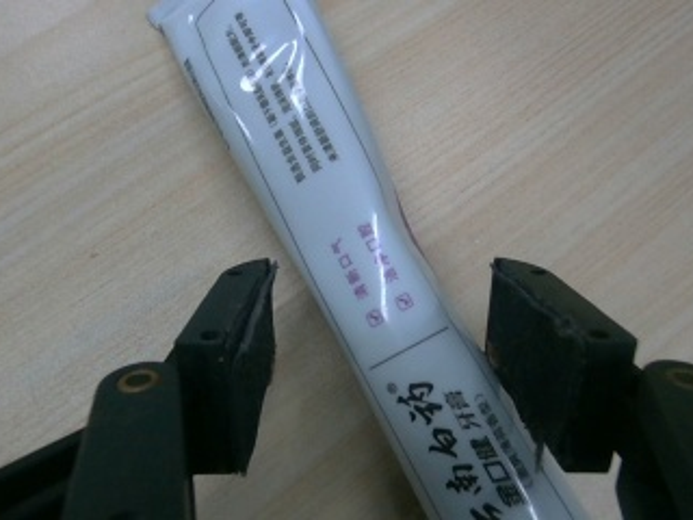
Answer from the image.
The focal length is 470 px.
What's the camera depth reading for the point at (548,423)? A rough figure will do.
7 centimeters
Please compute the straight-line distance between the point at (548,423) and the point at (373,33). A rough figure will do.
12 centimeters
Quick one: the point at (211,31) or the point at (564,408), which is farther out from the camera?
the point at (211,31)
